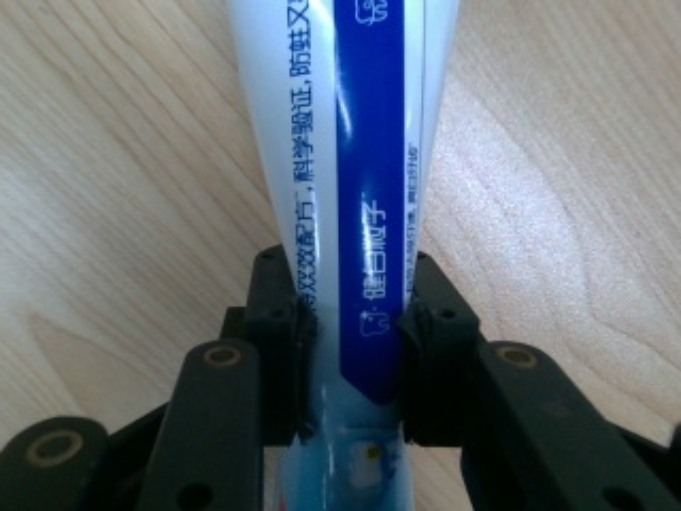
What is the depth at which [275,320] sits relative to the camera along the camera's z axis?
0.073 metres

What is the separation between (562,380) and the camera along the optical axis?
0.225ft

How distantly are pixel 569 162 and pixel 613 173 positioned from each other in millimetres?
12

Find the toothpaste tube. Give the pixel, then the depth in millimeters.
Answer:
[350,160], 72 millimeters

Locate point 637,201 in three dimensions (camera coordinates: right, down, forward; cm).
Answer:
(7.8, -1.4, 12.9)

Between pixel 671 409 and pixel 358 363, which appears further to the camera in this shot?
pixel 671 409

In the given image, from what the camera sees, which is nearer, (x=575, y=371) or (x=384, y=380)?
(x=384, y=380)

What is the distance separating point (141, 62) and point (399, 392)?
105mm

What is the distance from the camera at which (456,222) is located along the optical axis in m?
0.129

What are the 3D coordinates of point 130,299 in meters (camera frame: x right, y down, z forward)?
(-0.061, 0.013, 0.129)

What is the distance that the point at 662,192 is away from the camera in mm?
129

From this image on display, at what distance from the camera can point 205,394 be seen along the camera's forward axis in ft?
0.197

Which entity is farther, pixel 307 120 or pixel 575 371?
pixel 575 371

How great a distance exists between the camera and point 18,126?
12.0 cm

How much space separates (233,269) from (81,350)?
0.172 ft

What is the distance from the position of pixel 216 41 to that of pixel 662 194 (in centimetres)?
12.5

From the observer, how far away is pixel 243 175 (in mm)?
125

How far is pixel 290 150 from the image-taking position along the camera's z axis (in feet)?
0.240
